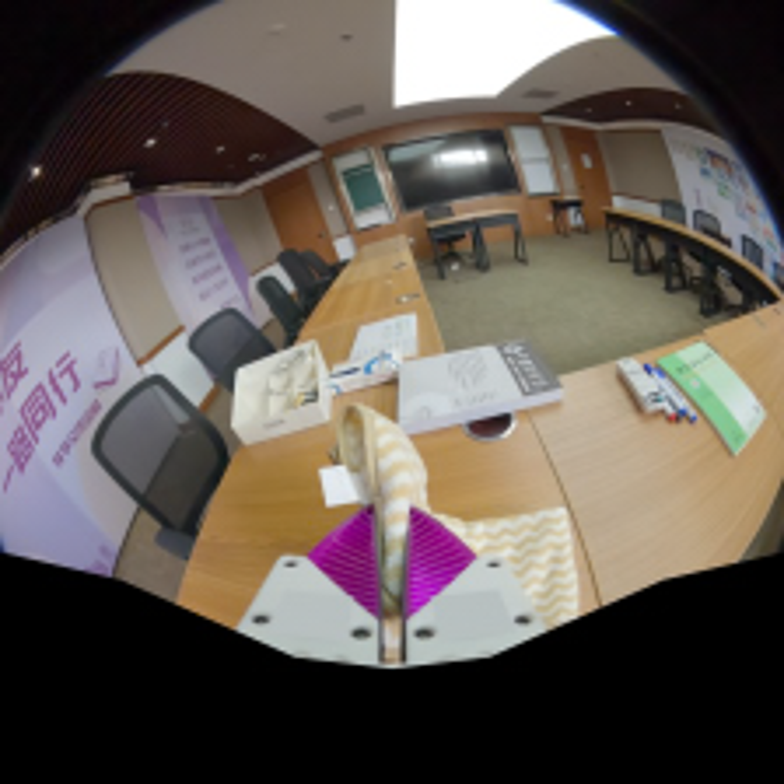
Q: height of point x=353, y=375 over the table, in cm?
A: 3.1 centimeters
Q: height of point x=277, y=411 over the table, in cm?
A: 4.7 centimeters
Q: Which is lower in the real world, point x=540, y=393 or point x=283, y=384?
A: point x=540, y=393
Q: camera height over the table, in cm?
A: 34.2 centimeters
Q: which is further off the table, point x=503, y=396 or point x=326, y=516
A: point x=503, y=396
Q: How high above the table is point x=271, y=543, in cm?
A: 0.0 centimeters
